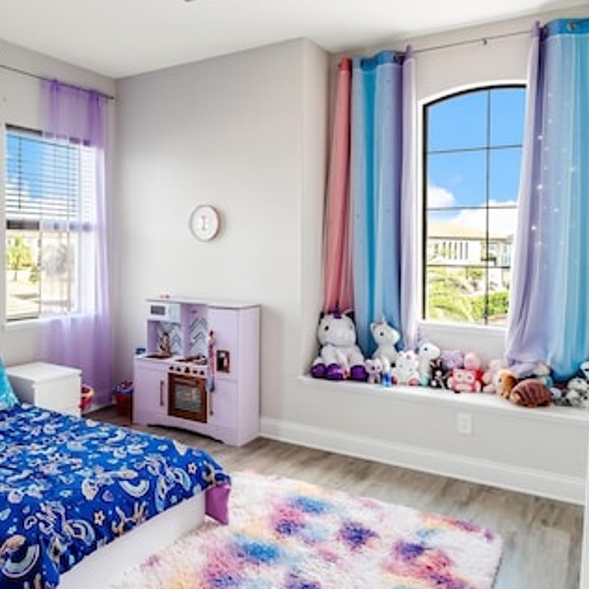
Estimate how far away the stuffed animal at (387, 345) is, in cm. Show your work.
Opposite edges: (383, 318), (386, 370)
Physical size ≈ 36.1 cm
Apparent size = sqrt((386 - 383)^2 + (370 - 318)^2) = 52 px
Focal length ≈ 600 px
Distance = focal length * physical size / apparent size = 600 * 36.1 / 52 = 416.5 cm
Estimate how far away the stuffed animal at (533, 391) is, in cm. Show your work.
Opposite edges: (508, 397), (553, 397)
Physical size ≈ 26.6 cm
Apparent size = 553 - 508 = 45 px
Distance = focal length * physical size / apparent size = 600 * 26.6 / 45 = 354.7 cm
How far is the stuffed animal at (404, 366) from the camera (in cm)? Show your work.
Opposite edges: (406, 349), (406, 386)
Physical size ≈ 24.6 cm
Apparent size = 386 - 349 = 37 px
Distance = focal length * physical size / apparent size = 600 * 24.6 / 37 = 398.9 cm
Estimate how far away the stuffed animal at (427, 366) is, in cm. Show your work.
Opposite edges: (428, 341), (428, 386)
Physical size ≈ 30.6 cm
Apparent size = 386 - 341 = 45 px
Distance = focal length * physical size / apparent size = 600 * 30.6 / 45 = 408.0 cm
